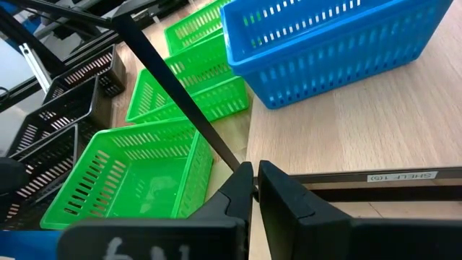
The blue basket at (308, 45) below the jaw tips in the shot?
no
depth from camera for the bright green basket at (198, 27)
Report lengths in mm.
about 429 mm
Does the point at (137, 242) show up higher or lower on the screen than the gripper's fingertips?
lower
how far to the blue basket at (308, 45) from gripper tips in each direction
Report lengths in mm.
right 45 mm / up 55 mm / forward 77 mm
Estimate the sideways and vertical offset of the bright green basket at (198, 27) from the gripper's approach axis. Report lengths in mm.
left 71 mm / up 84 mm
